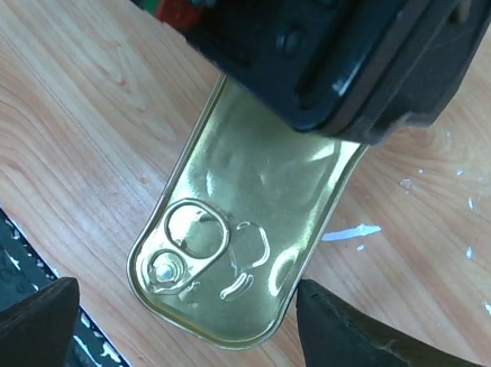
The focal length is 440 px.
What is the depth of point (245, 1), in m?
0.07
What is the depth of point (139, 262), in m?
0.15
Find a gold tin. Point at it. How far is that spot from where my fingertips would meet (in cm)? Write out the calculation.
Where the fingertips would meet: pixel (185, 291), depth: about 14.9 cm
Gold tin: pixel (232, 236), depth: about 14.5 cm
Ahead = object depth - fingertip depth = 14.5 - 14.9 = -0.4 cm
Right of the fingertips: about 1.5 cm
Down from the fingertips: about -1.9 cm
Total distance = sqrt(ahead^2 + right^2 + down^2) = sqrt((-0.4)^2 + 1.5^2 + (-1.9)^2) = 2.5 cm
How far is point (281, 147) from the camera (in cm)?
14.4
